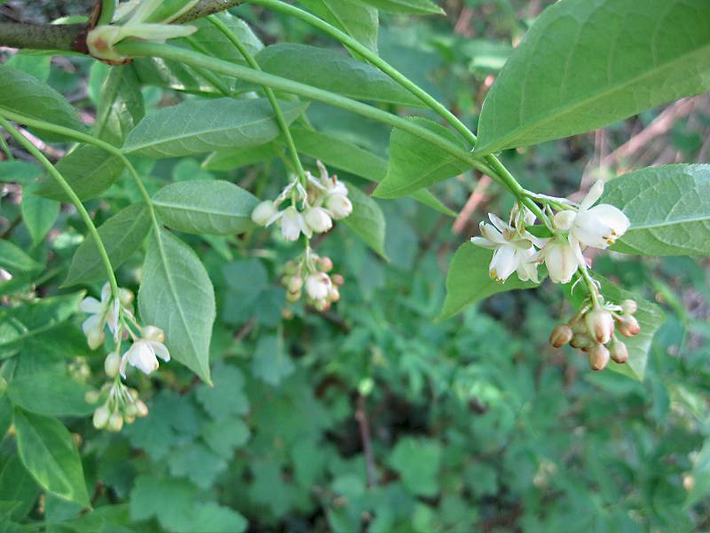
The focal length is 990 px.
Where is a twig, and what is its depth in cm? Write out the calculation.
Pixel: (366, 441)
Edge pixels: (358, 394), (373, 487)
Size in the image = √((373 - 358)² + (487 - 394)²) = 94 px
Actual size ≈ 6.3 cm
Distance = focal length · actual size / size in the image = 990 · 6.3 / 94 = 66.4 cm
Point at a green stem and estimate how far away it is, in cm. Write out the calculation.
Pixel: (300, 89)
Edge pixels: (122, 43), (488, 167)
Size in the image = √((488 - 122)² + (167 - 43)²) = 386 px
Actual size ≈ 8.4 cm
Distance = focal length · actual size / size in the image = 990 · 8.4 / 386 = 21.5 cm
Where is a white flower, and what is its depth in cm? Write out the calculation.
Pixel: (508, 250)
Edge pixels: (483, 222), (536, 282)
Size in the image = √((536 - 483)² + (282 - 222)²) = 80 px
Actual size ≈ 1.9 cm
Distance = focal length · actual size / size in the image = 990 · 1.9 / 80 = 23.5 cm
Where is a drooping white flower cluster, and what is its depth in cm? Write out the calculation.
Pixel: (555, 247)
Edge pixels: (493, 258), (627, 218)
Size in the image = √((627 - 493)² + (258 - 218)²) = 140 px
Actual size ≈ 3.2 cm
Distance = focal length · actual size / size in the image = 990 · 3.2 / 140 = 22.6 cm
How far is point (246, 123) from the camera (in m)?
0.246
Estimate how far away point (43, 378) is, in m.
0.295
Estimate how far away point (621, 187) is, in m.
0.239
